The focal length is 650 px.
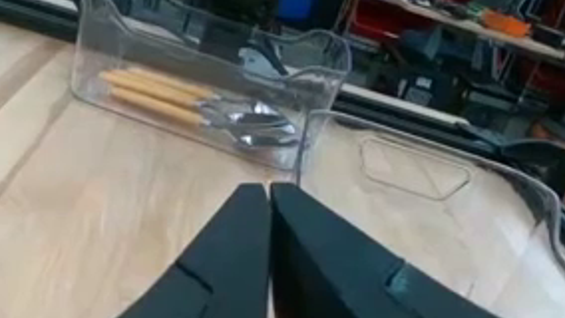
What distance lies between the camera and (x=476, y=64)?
3.28 meters

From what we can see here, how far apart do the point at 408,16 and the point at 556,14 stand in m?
0.96

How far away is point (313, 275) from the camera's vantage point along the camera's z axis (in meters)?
0.08

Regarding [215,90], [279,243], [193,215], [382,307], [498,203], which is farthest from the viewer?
[498,203]

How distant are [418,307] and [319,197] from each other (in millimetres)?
497

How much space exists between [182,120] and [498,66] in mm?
3013

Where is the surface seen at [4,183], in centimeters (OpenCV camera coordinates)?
(-18.5, 1.7, 41.2)

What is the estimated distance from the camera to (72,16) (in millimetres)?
730

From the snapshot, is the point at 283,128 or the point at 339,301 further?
the point at 283,128

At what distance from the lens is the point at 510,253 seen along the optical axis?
1.951 ft

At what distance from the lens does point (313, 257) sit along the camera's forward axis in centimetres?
8.0

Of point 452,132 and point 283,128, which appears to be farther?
point 452,132

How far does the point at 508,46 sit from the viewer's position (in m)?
3.10

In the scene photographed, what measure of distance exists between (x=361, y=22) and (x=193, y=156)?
10.535ft

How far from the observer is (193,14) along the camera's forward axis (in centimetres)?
61.5

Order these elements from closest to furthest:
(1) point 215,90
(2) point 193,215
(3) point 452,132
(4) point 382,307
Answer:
1. (4) point 382,307
2. (2) point 193,215
3. (1) point 215,90
4. (3) point 452,132

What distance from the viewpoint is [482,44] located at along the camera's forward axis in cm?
323.2

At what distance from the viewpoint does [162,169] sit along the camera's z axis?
51.0cm

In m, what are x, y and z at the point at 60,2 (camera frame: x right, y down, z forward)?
(-0.277, -0.195, 0.762)

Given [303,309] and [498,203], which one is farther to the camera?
[498,203]

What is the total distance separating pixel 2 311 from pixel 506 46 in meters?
3.15

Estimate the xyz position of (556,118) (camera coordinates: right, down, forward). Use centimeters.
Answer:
(128.8, -20.5, 320.9)

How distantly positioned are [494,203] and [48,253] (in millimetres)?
475
